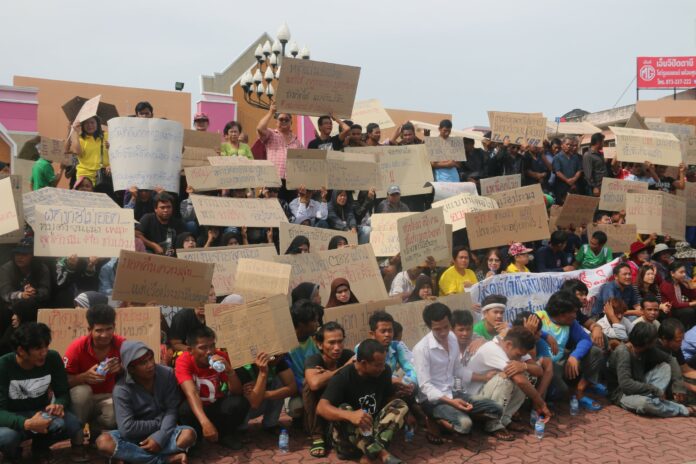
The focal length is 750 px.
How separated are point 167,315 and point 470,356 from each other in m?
2.94

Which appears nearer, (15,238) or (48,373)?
(48,373)

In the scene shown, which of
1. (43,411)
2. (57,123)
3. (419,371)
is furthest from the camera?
(57,123)

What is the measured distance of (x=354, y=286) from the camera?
8250mm

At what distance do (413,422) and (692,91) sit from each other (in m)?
43.7

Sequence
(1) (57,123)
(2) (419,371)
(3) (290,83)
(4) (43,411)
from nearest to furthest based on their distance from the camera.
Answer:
(4) (43,411)
(2) (419,371)
(3) (290,83)
(1) (57,123)

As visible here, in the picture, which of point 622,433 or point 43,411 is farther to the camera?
point 622,433

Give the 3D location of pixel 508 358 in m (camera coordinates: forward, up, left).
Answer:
(6.62, -1.12, -1.42)

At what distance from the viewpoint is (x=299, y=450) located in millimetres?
5980

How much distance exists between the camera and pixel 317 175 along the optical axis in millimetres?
10562

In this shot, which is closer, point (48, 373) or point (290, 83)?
point (48, 373)

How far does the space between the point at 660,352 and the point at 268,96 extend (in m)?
20.1

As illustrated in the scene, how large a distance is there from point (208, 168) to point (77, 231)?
2.44m

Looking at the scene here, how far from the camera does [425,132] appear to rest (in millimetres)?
16406

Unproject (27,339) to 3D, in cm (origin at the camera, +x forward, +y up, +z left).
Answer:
(518, -74, 222)

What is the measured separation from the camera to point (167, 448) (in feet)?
17.9

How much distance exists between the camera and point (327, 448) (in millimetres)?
5906

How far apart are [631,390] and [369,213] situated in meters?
4.73

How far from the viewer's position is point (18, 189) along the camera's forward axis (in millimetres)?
7605

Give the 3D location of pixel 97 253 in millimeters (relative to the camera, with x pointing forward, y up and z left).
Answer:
(7680, -221, 2570)

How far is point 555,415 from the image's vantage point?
711 cm

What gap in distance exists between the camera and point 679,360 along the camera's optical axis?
26.2 feet

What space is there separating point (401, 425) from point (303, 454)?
2.73ft
